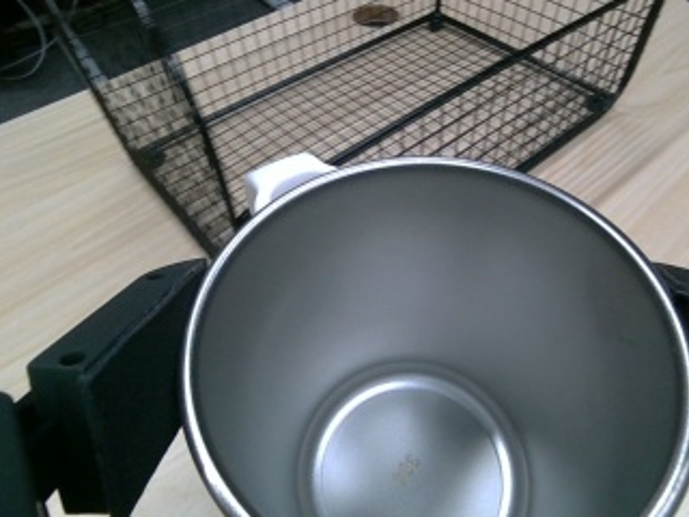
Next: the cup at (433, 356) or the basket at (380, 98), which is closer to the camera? The cup
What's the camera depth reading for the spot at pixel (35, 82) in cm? Approx. 165.5 cm
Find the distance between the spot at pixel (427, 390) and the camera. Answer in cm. Approx. 11.3 cm
